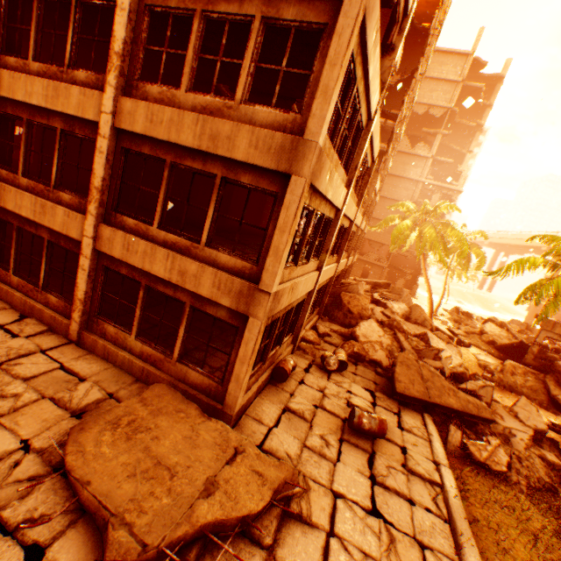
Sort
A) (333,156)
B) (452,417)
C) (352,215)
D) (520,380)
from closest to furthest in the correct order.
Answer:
(333,156)
(452,417)
(352,215)
(520,380)

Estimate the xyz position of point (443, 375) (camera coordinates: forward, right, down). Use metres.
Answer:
(11.66, 6.80, 3.95)

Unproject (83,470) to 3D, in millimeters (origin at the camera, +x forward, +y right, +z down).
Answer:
(4246, -2979, 2873)

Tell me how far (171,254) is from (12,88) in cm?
669

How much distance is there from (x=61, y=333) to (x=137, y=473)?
5685 millimetres

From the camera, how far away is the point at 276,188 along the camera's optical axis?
5.64 meters

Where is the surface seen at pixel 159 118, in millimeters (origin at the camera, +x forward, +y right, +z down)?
(6188, -2659, -3567)

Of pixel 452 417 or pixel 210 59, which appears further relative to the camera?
pixel 452 417

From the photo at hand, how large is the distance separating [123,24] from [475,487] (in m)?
14.0

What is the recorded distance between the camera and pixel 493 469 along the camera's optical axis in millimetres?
8039

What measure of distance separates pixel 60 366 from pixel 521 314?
98078 mm

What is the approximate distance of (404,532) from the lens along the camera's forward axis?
5441 millimetres

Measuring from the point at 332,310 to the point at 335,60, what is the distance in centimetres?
1315

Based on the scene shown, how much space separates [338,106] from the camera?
20.3 ft

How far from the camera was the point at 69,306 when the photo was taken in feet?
26.4

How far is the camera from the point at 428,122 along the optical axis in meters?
41.4

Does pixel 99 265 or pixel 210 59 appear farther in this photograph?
pixel 99 265

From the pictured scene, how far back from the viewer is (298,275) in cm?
807

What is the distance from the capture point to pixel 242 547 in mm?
4445

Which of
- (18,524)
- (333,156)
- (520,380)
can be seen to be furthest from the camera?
(520,380)

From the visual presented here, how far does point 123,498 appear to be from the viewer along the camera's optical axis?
4047 mm

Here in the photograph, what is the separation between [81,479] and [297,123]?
6.86 meters

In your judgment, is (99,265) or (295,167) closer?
(295,167)
